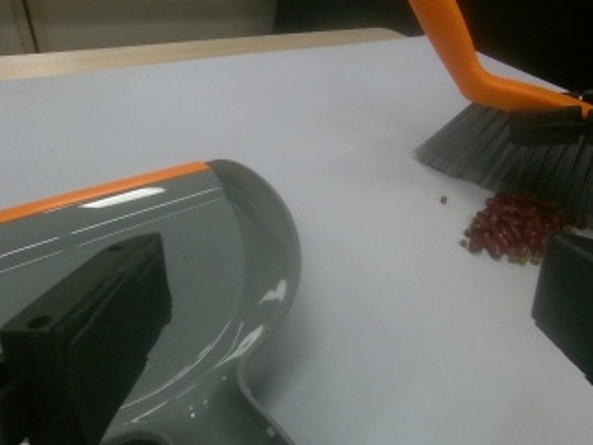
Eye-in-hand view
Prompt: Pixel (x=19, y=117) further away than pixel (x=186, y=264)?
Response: yes

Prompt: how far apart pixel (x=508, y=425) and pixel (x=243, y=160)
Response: about 20.9 cm

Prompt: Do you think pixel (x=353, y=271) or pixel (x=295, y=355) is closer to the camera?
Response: pixel (x=295, y=355)

